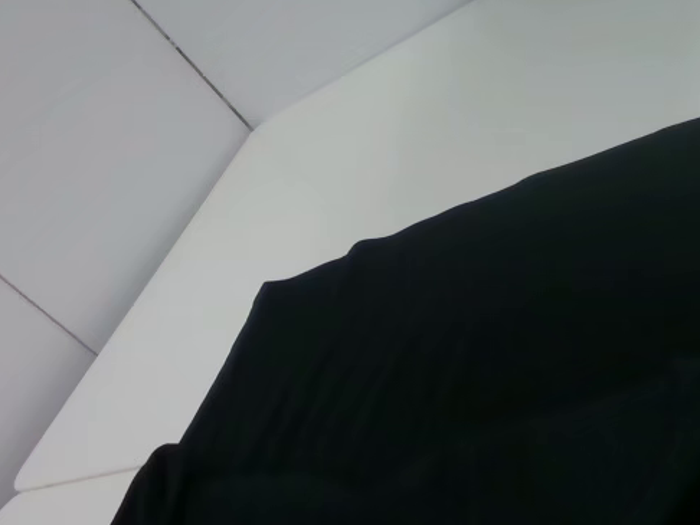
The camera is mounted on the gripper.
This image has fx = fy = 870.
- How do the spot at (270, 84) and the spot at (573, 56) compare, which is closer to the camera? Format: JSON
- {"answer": "spot at (573, 56)"}
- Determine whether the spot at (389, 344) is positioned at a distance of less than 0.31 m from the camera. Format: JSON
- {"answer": false}
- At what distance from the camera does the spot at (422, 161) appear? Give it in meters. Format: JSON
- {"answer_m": 0.748}
